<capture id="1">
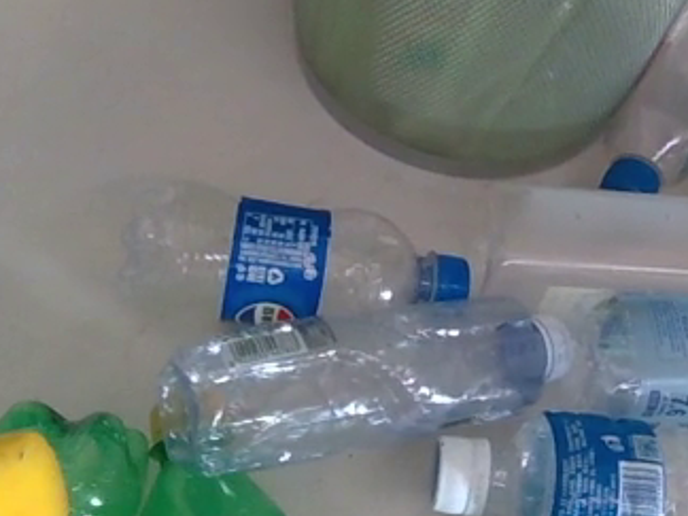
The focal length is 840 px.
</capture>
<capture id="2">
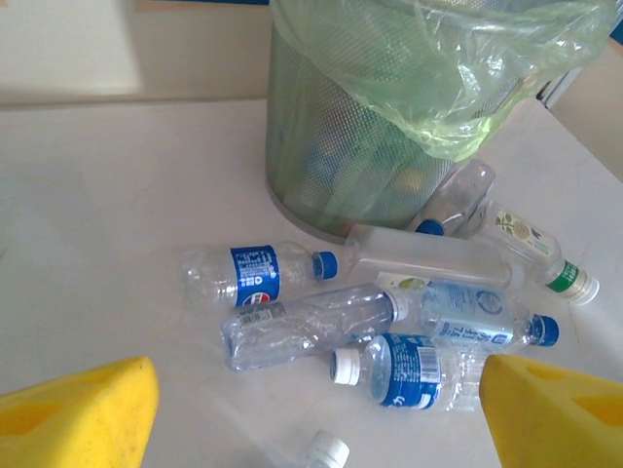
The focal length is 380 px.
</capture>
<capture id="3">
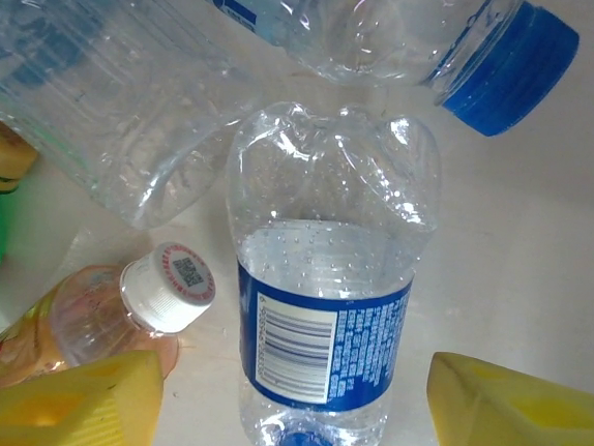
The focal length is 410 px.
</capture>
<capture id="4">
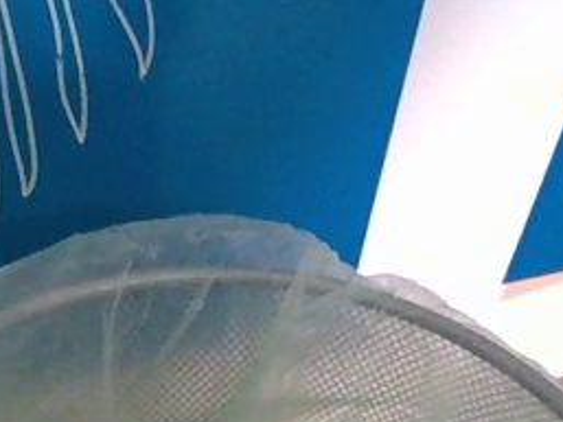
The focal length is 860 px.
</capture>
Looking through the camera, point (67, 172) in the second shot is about 17.9 inches away.
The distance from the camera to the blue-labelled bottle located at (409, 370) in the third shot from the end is 12.6 inches.
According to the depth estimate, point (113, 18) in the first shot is 20.2 inches from the camera.
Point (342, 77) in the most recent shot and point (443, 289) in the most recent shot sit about 7.7 inches from each other.
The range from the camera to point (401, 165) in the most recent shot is 18.7 inches.
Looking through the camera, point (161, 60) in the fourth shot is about 14.9 inches away.
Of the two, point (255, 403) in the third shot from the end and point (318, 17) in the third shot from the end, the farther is point (255, 403) in the third shot from the end.
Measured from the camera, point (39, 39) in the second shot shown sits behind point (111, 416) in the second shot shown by 15.7 inches.
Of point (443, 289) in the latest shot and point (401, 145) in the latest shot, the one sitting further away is point (443, 289) in the latest shot.
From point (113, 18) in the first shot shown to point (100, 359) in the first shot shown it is 8.7 inches.
